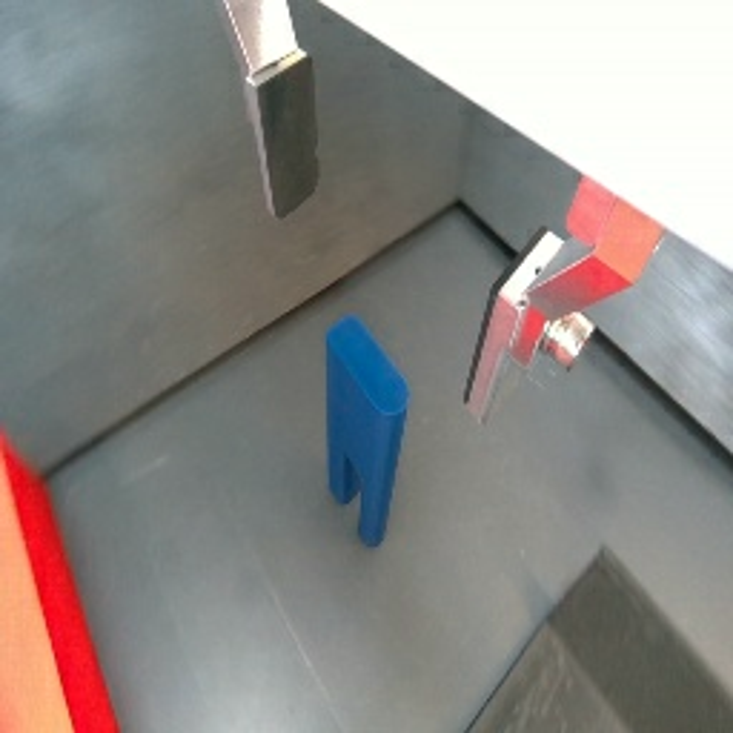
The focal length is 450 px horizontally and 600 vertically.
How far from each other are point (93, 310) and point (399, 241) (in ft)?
0.70

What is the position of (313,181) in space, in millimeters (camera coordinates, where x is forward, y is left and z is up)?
(141, 14, 44)

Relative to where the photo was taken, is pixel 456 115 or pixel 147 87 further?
pixel 456 115

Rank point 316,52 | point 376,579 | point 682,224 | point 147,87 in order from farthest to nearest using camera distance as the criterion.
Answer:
1. point 316,52
2. point 147,87
3. point 376,579
4. point 682,224

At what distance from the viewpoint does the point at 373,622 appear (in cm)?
22.3

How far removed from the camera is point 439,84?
1.152ft

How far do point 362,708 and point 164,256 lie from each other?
21.3 cm

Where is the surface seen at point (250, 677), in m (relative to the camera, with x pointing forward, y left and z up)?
(0.209, 0.051, -0.110)

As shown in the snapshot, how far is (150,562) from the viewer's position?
0.23 m

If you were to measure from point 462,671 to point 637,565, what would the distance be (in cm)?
11.0

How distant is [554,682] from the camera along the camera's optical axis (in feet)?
0.68

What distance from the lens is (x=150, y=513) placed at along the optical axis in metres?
0.24

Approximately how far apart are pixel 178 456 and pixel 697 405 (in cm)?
31.8

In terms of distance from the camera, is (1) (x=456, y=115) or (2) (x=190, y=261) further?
(1) (x=456, y=115)

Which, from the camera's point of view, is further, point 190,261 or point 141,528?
point 190,261

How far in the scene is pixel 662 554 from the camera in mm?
247

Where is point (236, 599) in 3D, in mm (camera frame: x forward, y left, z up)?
(225, 62, -89)

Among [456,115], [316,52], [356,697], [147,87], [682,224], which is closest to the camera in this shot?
[682,224]

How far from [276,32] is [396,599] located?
0.20 meters

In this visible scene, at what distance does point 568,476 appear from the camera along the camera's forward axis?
0.27m

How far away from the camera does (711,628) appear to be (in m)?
0.23

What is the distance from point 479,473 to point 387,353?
8.4 cm

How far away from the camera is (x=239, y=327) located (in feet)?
0.95
